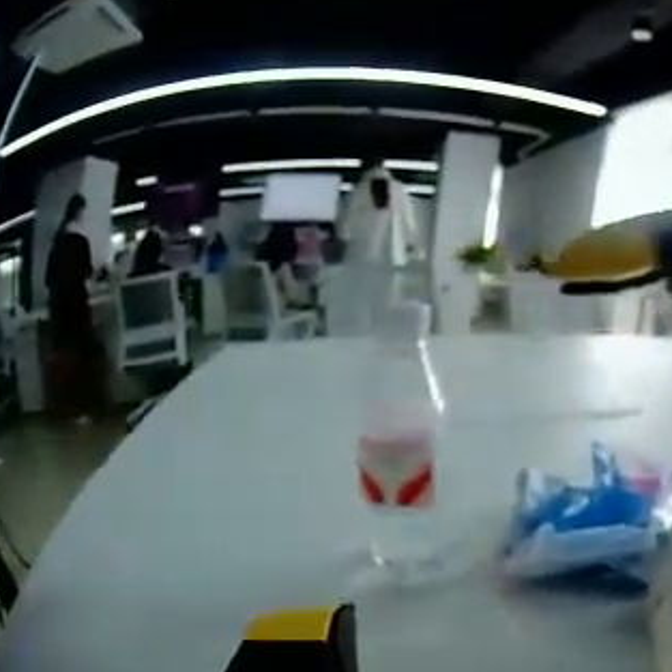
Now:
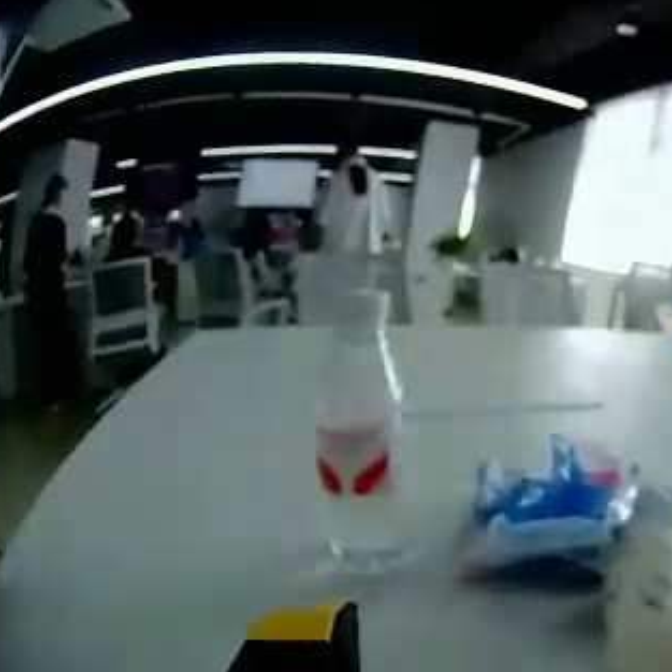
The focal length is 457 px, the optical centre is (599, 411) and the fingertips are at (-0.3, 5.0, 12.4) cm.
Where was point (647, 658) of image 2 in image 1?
out of view
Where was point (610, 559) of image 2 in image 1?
[655, 566]
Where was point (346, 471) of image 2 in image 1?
[390, 482]
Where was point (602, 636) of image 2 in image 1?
[648, 642]
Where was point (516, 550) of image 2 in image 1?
[562, 559]
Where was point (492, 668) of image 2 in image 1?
out of view
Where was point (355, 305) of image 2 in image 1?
[398, 317]
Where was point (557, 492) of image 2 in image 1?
[601, 500]
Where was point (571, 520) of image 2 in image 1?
[616, 528]
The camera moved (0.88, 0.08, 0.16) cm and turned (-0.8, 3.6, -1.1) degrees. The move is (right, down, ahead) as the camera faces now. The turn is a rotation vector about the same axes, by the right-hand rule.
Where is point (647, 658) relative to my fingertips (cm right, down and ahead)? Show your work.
Match in image 1: out of view, so can't triangulate
Estimated depth ≈ 20.1 cm
Right of the camera ≈ 2.4 cm
Down from the camera ≈ 12.1 cm
Offset = (right, down, depth) - fingertips = (2.4, 12.1, 20.1) - (-0.3, 5.0, 12.4) = (2.7, 7.1, 7.7) cm
If I closed now, would that point be between the fingertips? no
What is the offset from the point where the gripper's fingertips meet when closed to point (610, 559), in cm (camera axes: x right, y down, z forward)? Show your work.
Match in image 1: (655, 566)
Lens distortion: too large to triangulate
Estimated depth ≈ 25.1 cm
Right of the camera ≈ 0.7 cm
Down from the camera ≈ 8.4 cm
Offset = (right, down, depth) - fingertips = (0.7, 8.4, 25.1) - (-0.3, 5.0, 12.4) = (1.0, 3.4, 12.7) cm
If I closed now, would that point be between the fingertips? no
